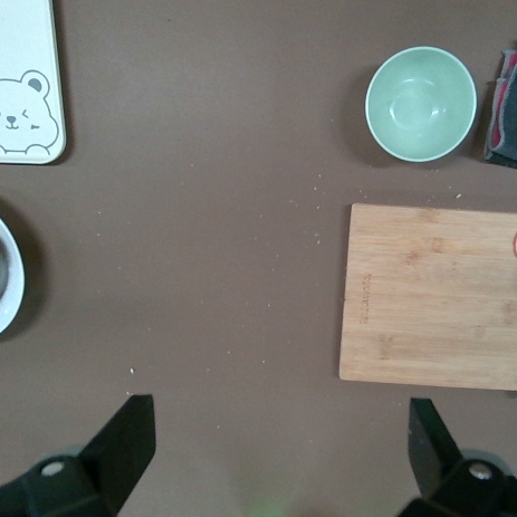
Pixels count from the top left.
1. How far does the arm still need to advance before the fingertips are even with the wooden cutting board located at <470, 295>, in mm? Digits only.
384
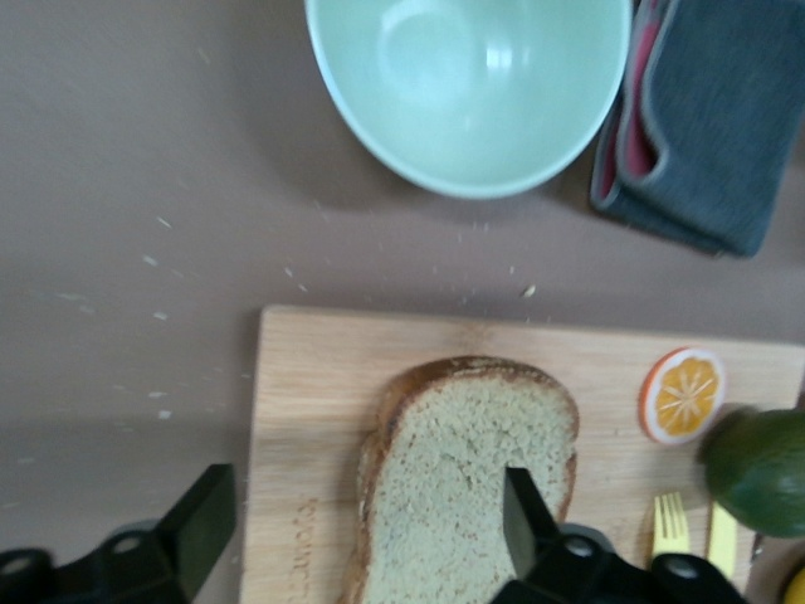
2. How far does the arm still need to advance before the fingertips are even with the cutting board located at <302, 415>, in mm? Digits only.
54
